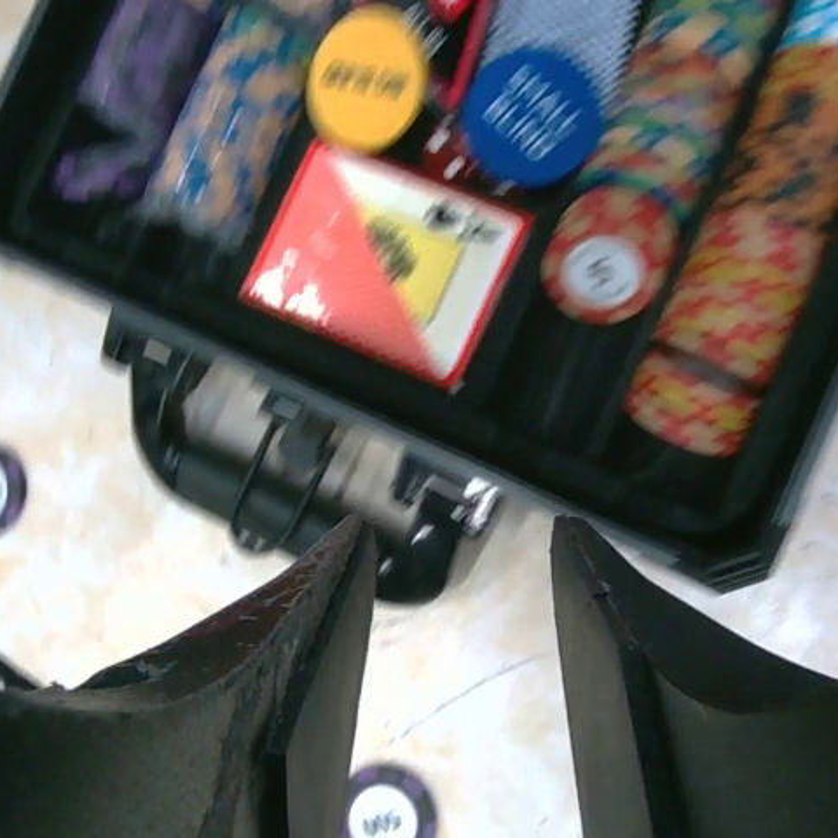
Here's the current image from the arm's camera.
Tell me whether the jaws would still fall short of the blue button at (533, 121) once pushed 10 centimetres along their axis. Answer yes or no.
Answer:
yes
How far are the tips of the gripper jaws from the yellow button at (369, 68)? Round it. Say it as you would aloud.
Answer:
twenty centimetres
Would you say the blue button at (533, 121) is left or right of the gripper?
Answer:
right
